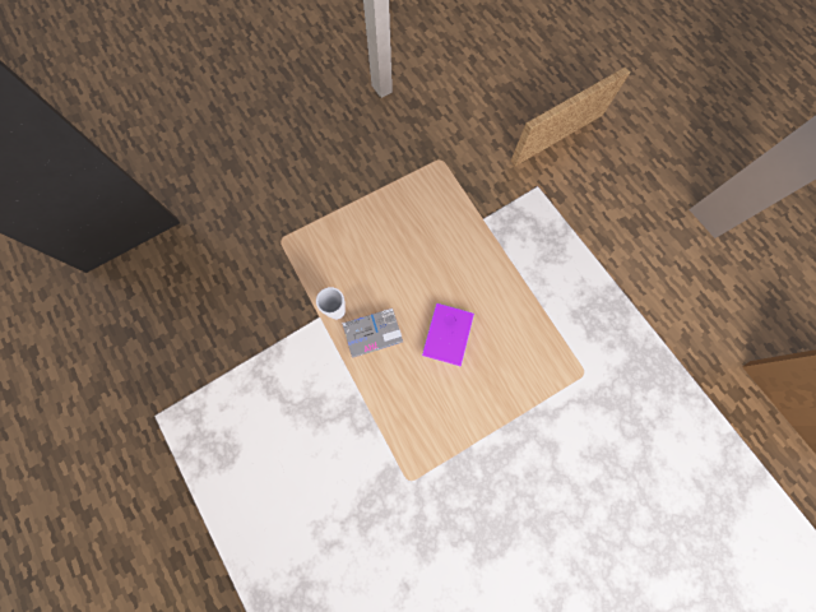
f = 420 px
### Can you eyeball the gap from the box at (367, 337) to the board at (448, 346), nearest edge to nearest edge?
47 mm

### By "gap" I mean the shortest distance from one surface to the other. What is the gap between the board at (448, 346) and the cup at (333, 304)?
187 mm

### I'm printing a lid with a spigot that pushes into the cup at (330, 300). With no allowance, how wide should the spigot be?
51 mm

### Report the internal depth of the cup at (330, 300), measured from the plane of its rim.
76 mm

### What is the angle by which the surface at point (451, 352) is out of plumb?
90 deg

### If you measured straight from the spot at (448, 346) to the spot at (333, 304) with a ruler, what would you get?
269 mm

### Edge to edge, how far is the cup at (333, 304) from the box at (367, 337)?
14 mm

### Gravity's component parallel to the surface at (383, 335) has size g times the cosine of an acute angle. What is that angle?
90 deg

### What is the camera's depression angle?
75 deg

